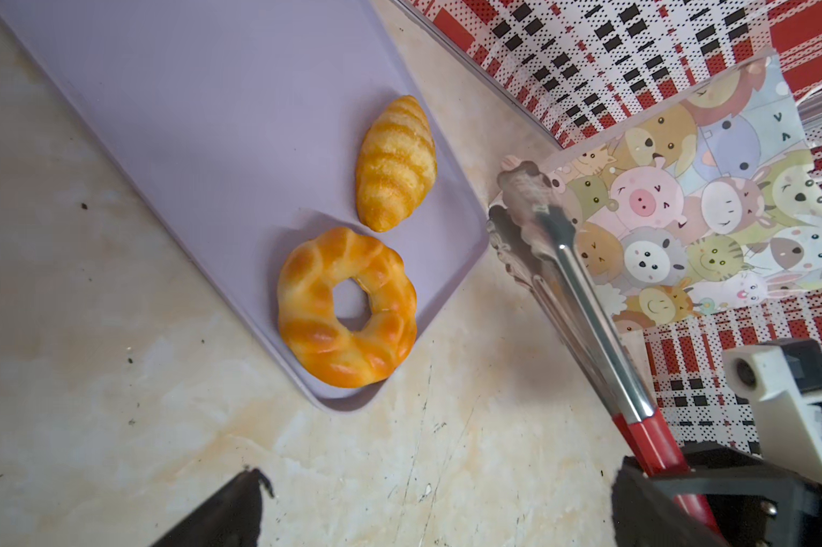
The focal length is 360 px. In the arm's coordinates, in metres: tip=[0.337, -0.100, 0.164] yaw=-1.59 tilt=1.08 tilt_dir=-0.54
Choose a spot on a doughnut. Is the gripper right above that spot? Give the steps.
Doughnut: at (349, 359)
Going straight down, the gripper lands at: (238, 472)
Error right in the image ≈ 0.044 m
Error up in the image ≈ 0.060 m
Image right, in the arm's axes = (cos(yaw), sin(yaw)) = (cos(-1.59), sin(-1.59)) = (-0.019, -1.000)
Image up, in the arm's axes = (-sin(yaw), cos(yaw)) = (1.000, -0.019)
Move = error right * image right + error up * image up = 0.044 * (-0.019, -1.000) + 0.060 * (1.000, -0.019) = (0.059, -0.045) m
Goal = tip + move = (0.337, -0.100) + (0.059, -0.045) = (0.396, -0.145) m
Length of the move = sqrt(0.059^2 + (-0.045)^2) = 0.074 m
Lined up (within 0.02 m)? 0.074 >= 0.02, so no
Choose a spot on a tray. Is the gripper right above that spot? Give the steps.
Tray: at (228, 76)
Going straight down, the gripper lands at: (238, 472)
Error right in the image ≈ -0.055 m
Error up in the image ≈ 0.229 m
Image right, in the arm's axes = (cos(yaw), sin(yaw)) = (cos(-1.59), sin(-1.59)) = (-0.019, -1.000)
Image up, in the arm's axes = (-sin(yaw), cos(yaw)) = (1.000, -0.019)
Move = error right * image right + error up * image up = -0.055 * (-0.019, -1.000) + 0.229 * (1.000, -0.019) = (0.230, 0.051) m
Goal = tip + move = (0.337, -0.100) + (0.230, 0.051) = (0.567, -0.049) m
Length of the move = sqrt(0.230^2 + 0.051^2) = 0.236 m
Lined up (within 0.02 m)? 0.236 >= 0.02, so no
